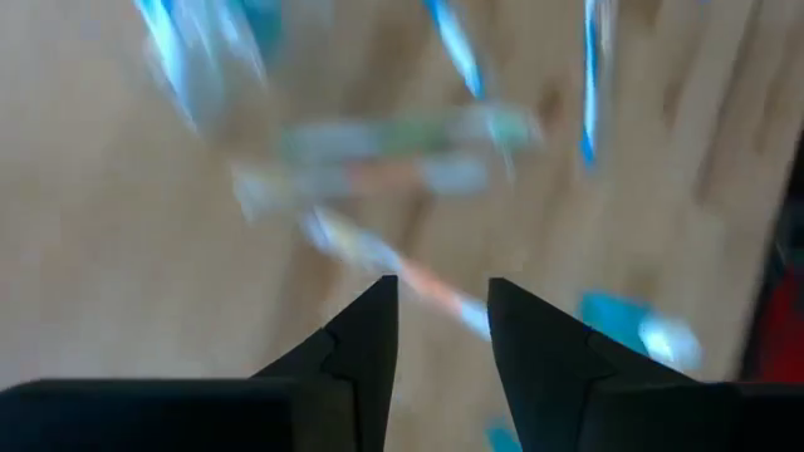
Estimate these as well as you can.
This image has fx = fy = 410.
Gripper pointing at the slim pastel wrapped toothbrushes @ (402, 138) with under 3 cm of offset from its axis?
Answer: yes
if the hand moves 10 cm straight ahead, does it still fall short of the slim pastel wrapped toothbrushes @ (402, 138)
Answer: yes
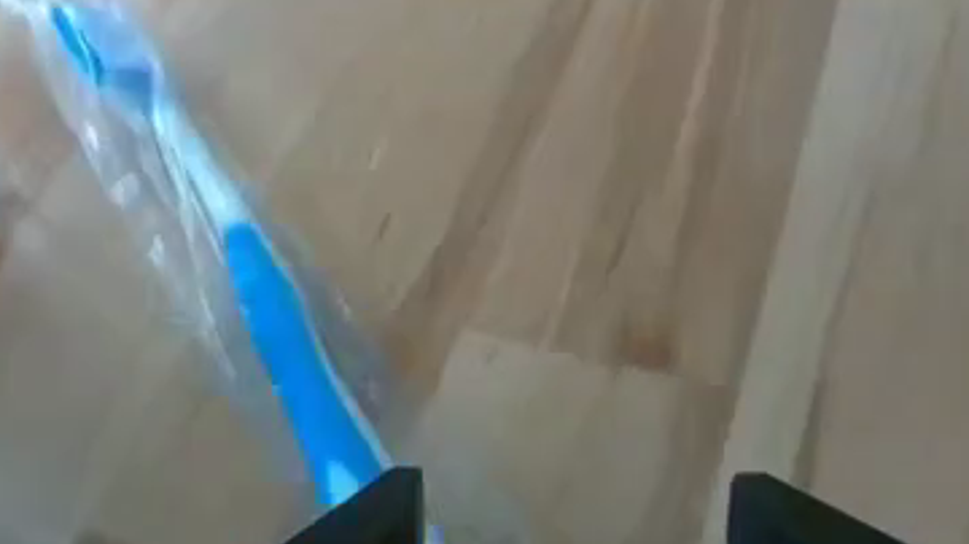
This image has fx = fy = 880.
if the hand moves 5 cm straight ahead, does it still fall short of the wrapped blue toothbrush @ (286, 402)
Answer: no
